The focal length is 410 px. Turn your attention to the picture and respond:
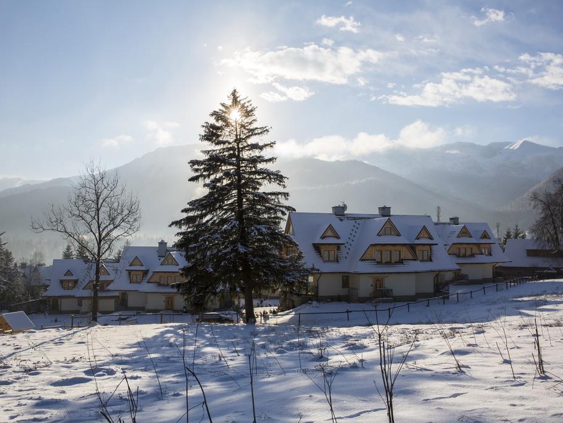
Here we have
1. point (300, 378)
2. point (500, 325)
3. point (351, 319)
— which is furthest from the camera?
point (351, 319)

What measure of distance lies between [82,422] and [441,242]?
45.0 metres

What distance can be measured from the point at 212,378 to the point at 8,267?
79.5 metres

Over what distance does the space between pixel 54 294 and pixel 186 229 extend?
42.2 m

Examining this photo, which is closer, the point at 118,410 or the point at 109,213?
the point at 118,410

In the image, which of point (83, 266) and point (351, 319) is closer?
point (351, 319)

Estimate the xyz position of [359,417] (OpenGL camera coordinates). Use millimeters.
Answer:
(908, -2398, -4800)

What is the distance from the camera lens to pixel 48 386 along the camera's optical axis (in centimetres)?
796

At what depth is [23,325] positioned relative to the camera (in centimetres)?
2365

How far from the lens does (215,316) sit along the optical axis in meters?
29.4

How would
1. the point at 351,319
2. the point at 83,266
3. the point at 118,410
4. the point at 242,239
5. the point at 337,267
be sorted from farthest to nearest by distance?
the point at 83,266, the point at 337,267, the point at 351,319, the point at 242,239, the point at 118,410

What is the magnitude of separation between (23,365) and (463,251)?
5184cm

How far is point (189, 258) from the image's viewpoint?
2418 centimetres

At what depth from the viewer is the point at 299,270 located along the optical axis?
85.7 feet

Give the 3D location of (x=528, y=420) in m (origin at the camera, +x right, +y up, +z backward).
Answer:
(2.58, -2.19, -4.32)

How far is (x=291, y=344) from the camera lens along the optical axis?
41.0 feet

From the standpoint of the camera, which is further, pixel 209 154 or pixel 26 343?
pixel 209 154

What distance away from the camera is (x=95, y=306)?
29540mm

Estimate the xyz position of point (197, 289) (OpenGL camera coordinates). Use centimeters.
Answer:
(-498, -464, -2439)

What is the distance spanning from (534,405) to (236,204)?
21.4 metres

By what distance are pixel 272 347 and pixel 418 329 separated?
5827mm

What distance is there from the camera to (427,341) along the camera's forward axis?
36.2 ft

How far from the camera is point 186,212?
24786mm
